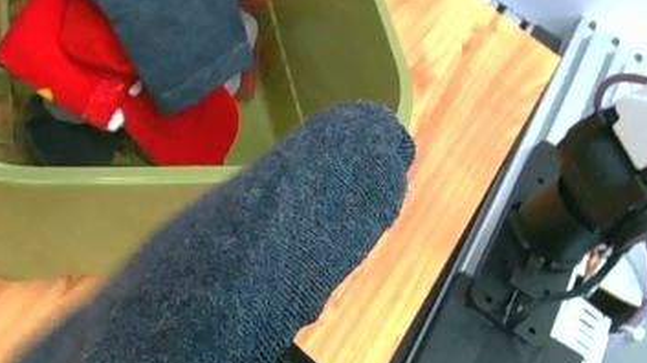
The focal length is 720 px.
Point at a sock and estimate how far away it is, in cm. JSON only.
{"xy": [231, 266], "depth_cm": 9.0}
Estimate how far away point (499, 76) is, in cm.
68.2
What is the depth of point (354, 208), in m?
0.101
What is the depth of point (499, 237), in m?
0.573
